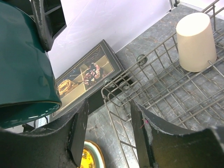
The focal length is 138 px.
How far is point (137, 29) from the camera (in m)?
0.659
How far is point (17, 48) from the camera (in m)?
0.090
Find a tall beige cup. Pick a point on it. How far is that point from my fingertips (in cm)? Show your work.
Where the fingertips would meet: at (109, 103), depth ≈ 14.9 cm
Tall beige cup: at (196, 41), depth ≈ 28.0 cm
Ahead = object depth - fingertip depth = 28.0 - 14.9 = 13.1 cm
Right of the fingertips ≈ 17.7 cm
Down from the fingertips ≈ -10.9 cm
Distance = √(ahead² + right² + down²) = √(13.1² + 17.7² + (-10.9)²) = 24.6 cm
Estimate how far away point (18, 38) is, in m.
0.094
